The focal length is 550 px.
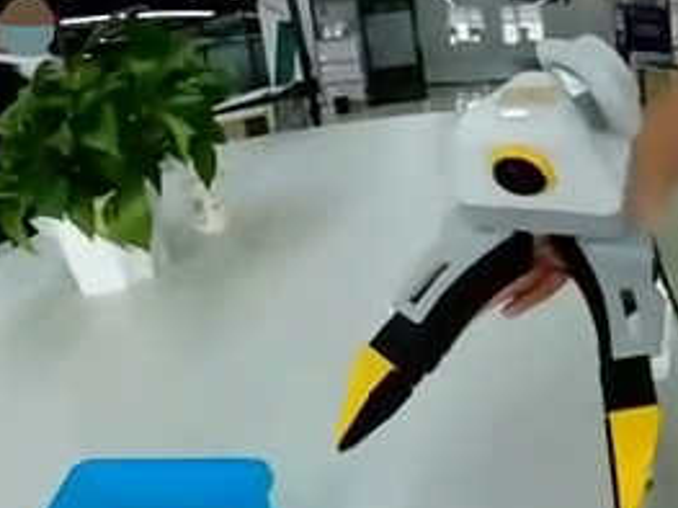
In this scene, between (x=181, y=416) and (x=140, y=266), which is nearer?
(x=181, y=416)

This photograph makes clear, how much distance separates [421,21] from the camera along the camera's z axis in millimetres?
5691

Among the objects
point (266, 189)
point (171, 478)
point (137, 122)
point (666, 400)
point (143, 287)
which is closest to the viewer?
point (171, 478)

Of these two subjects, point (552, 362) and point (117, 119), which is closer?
point (552, 362)

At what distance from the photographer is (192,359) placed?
0.459m

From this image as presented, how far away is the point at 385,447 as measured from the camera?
0.313 metres

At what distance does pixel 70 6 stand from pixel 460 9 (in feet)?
13.095

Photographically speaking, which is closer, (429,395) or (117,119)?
(429,395)

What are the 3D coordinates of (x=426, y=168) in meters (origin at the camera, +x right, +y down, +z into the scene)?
(0.155, -0.158, 0.976)

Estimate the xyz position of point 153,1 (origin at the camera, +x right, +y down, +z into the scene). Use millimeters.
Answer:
(-1935, -2750, 5086)

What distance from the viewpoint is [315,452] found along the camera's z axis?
1.045ft

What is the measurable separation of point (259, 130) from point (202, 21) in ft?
9.856

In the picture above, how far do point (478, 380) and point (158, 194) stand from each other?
42.9 centimetres

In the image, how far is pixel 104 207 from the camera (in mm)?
569

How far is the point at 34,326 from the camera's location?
62.5 cm

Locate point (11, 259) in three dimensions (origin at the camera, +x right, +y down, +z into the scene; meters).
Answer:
(-0.717, -0.028, 1.048)

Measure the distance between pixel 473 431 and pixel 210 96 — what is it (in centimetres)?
48.3

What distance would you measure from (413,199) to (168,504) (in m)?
0.615

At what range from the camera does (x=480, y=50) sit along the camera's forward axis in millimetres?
5699

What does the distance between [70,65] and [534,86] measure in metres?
0.594

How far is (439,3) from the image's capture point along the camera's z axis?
5592 mm

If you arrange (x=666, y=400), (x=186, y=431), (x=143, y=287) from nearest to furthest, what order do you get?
(x=666, y=400)
(x=186, y=431)
(x=143, y=287)

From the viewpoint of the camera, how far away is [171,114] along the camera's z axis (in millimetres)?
577
